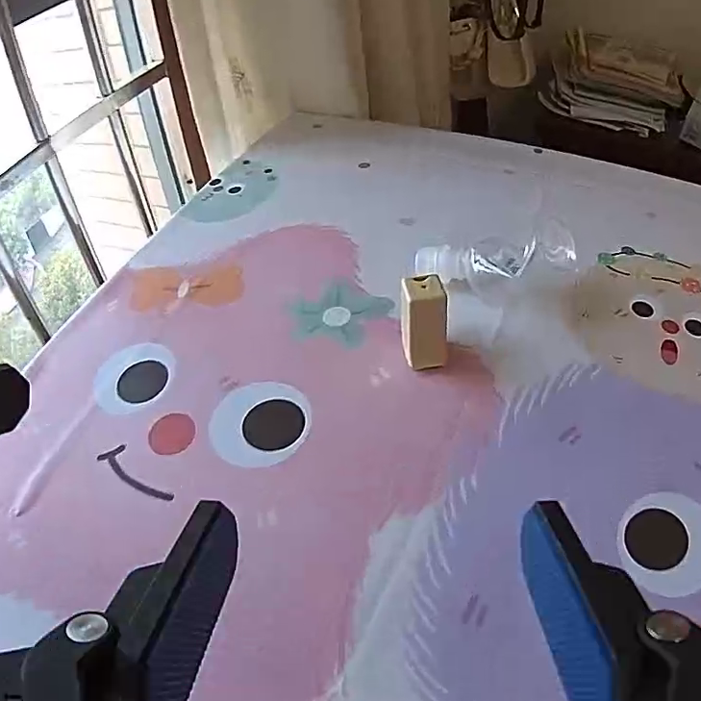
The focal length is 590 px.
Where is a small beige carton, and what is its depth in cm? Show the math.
Position in the image: (423, 322)
Opposite edges: (423, 274), (427, 370)
Size in pixels = √((427 − 423)² + (370 − 274)²) = 96 px
Actual size ≈ 6.6 cm
Depth = focal length × actual size / size in pixels = 590 × 6.6 / 96 = 40.6 cm
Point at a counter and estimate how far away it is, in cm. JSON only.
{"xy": [301, 517], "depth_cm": 34.2}
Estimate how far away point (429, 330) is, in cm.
38.8
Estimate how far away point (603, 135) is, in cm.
103.0
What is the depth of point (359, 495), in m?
0.350
